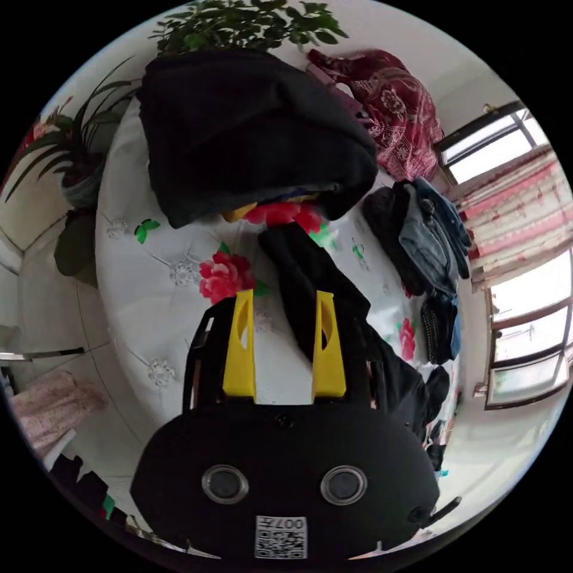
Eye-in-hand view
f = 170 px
Along the camera's viewing axis, the point at (433, 249) is 478 mm out.
The distance between the camera and the point at (207, 302) comes out to 311 mm.
Seen from the camera, of the point at (154, 278) and the point at (311, 228) the further one is the point at (311, 228).
